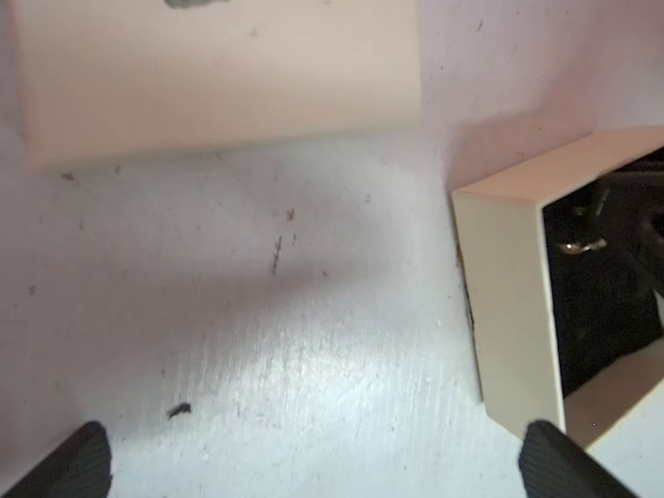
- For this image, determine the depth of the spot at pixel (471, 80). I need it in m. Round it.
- 0.14m
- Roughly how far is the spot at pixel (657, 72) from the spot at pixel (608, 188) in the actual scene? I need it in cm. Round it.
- 10cm
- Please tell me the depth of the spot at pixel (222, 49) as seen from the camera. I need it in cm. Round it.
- 8cm
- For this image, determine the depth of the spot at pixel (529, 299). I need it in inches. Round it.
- 5in
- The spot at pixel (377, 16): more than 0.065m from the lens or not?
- yes
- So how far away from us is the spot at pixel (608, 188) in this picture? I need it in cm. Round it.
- 13cm
